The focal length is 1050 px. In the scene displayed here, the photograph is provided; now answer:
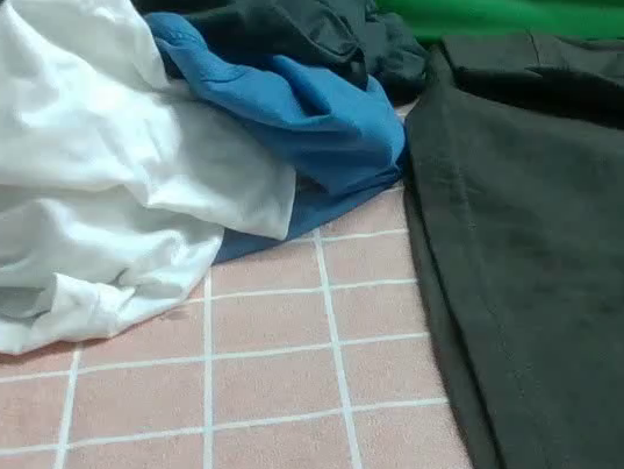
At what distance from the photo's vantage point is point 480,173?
49.5 centimetres

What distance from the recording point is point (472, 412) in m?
0.357

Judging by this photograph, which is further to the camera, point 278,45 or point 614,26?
point 614,26

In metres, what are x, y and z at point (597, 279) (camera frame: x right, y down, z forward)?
(0.116, 0.018, 0.416)

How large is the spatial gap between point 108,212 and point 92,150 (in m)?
0.025

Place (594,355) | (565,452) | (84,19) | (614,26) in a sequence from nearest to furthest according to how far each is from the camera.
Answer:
(565,452), (594,355), (84,19), (614,26)

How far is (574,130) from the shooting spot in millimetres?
521

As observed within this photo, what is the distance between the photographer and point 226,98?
1.430 ft

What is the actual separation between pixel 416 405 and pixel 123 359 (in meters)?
0.112

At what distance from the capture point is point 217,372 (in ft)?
1.274

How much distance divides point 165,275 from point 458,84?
0.728 feet

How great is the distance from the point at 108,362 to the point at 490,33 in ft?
1.147

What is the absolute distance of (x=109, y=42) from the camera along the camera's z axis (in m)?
0.429

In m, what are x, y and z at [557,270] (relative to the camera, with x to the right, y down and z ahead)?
(0.101, 0.015, 0.425)

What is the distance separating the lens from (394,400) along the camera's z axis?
367 millimetres

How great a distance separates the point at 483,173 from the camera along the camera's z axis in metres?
0.495

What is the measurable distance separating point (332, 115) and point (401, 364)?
0.366 feet

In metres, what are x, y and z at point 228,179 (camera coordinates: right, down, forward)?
(-0.035, -0.023, 0.452)

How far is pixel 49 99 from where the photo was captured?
1.340ft

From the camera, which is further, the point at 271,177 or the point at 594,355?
the point at 271,177

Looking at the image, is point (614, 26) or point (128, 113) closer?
point (128, 113)

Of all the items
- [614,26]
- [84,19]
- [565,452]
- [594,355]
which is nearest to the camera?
[565,452]

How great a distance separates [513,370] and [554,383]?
16 millimetres
